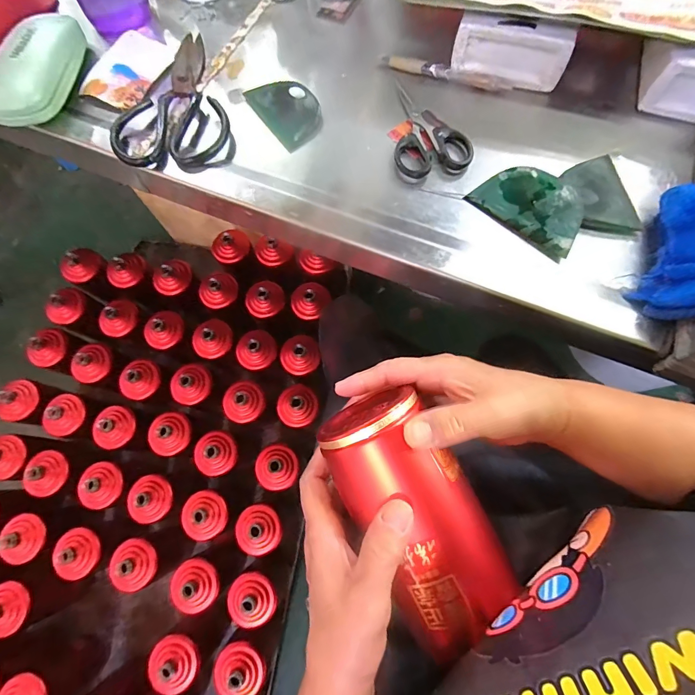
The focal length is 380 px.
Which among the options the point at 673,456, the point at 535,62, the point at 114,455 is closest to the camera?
the point at 673,456

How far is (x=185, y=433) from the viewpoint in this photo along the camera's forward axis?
0.72 meters

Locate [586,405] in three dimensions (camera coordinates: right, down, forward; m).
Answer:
(0.153, 0.037, 0.242)

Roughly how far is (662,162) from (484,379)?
0.30 meters

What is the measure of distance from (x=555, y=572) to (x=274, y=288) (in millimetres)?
671

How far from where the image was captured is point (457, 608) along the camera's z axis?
0.23 metres

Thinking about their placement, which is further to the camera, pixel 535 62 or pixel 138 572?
pixel 138 572

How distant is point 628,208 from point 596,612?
0.31m

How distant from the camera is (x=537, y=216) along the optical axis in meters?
0.32

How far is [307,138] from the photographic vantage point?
37.3 cm

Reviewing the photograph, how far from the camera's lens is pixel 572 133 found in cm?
36.7

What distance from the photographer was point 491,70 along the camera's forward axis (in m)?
0.38

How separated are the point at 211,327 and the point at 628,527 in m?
0.69

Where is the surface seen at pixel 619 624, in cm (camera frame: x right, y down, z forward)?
(12.3, 12.5, 17.1)

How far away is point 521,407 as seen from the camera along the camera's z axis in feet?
0.75

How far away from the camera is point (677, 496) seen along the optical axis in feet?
0.78

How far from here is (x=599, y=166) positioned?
0.35 meters

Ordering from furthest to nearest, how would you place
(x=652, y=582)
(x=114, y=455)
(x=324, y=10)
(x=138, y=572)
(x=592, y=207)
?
1. (x=114, y=455)
2. (x=138, y=572)
3. (x=324, y=10)
4. (x=592, y=207)
5. (x=652, y=582)

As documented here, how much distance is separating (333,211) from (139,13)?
349 mm

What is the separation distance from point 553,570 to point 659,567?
0.166ft

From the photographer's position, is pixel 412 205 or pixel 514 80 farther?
pixel 514 80

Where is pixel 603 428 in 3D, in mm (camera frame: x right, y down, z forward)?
(160, 50, 236)
